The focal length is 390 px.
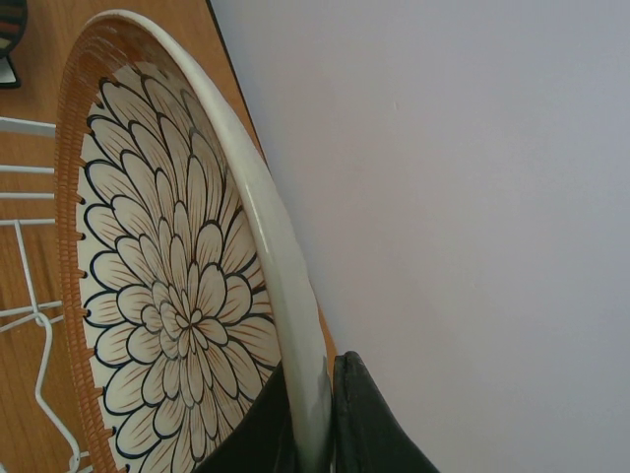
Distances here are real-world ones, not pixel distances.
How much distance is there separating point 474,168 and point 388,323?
0.20m

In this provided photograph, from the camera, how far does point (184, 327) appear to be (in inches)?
6.56

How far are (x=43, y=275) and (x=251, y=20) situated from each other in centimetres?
46.9

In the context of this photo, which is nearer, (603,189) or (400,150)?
(603,189)

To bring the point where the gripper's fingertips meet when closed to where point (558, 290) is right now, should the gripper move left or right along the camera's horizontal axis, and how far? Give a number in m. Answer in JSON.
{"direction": "right", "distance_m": 0.225}

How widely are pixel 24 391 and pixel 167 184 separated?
0.20 m

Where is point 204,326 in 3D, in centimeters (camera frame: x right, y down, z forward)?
(-4.5, 3.7, 15.6)

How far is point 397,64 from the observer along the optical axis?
439 millimetres

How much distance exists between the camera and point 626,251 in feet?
1.06

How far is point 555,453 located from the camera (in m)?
0.36

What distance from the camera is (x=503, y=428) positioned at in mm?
389

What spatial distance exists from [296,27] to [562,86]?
1.116 ft

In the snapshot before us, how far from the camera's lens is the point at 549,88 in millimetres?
351

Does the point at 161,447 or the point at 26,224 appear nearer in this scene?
the point at 161,447

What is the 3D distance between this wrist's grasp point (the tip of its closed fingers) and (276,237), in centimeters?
4.4

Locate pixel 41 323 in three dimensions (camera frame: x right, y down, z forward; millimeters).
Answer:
(-191, 62, 267)

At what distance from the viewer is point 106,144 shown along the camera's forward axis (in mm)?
167

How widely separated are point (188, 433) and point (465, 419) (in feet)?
1.13

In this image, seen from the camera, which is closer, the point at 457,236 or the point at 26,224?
the point at 26,224

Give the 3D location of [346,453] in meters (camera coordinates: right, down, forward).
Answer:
(0.005, 0.035, 0.061)

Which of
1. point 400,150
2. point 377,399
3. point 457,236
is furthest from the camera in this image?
point 400,150

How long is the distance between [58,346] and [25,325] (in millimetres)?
25

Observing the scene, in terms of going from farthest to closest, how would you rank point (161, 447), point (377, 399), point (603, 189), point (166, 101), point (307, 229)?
point (307, 229)
point (603, 189)
point (161, 447)
point (166, 101)
point (377, 399)

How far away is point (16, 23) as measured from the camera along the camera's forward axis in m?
0.30

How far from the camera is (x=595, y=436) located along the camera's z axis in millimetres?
343

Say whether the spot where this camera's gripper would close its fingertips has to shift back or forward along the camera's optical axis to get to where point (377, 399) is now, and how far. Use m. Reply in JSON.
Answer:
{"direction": "back", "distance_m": 0.027}

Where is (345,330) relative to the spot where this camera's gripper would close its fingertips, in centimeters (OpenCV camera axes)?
(3.8, 9.1, 40.3)
